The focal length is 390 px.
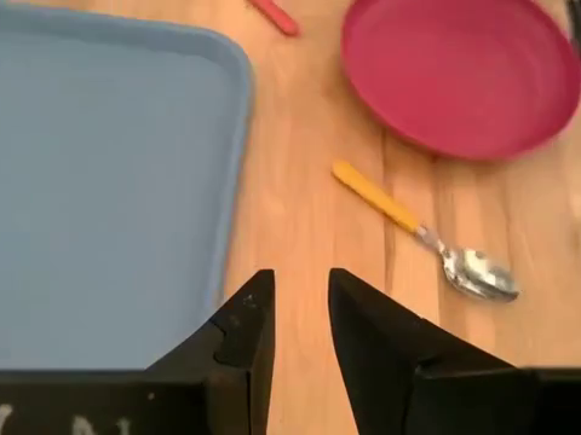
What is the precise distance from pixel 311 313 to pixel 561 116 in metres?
0.311

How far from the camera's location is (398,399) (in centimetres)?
6.3

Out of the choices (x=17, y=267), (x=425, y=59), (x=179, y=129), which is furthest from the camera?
(x=425, y=59)

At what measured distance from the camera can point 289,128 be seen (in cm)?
39.5

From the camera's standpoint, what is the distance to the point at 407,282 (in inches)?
13.81

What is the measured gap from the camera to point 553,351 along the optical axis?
343mm

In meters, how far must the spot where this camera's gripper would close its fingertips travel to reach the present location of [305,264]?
0.238

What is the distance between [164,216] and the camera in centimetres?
34.6

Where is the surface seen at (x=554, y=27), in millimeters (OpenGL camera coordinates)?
(286, 207, -442)

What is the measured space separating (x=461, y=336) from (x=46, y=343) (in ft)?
1.119

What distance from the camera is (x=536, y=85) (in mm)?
434

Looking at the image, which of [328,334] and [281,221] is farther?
[281,221]

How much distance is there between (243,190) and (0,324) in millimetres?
230

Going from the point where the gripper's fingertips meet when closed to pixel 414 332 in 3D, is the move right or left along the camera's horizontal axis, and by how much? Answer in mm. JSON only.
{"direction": "right", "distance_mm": 18}

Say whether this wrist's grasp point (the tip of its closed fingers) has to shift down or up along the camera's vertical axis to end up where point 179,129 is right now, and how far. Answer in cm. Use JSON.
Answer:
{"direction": "up", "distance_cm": 10.6}

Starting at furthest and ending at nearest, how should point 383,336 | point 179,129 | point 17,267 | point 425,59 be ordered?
point 425,59 → point 179,129 → point 17,267 → point 383,336

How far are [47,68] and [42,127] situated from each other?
7.3 cm

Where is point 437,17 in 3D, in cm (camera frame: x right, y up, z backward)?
(16.7, 22.9, -45.9)

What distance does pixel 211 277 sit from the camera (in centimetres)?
31.2

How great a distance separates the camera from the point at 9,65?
0.386 meters

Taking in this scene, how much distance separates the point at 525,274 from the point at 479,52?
0.821 ft

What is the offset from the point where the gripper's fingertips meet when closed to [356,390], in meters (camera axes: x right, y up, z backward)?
(0.011, -0.017, 0.025)

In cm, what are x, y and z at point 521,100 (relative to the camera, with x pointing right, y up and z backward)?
(24.2, 12.3, -42.7)

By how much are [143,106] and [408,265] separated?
0.975 ft

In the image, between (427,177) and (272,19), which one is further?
(272,19)

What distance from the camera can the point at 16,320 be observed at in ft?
0.983

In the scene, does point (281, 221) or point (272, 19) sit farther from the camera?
point (272, 19)
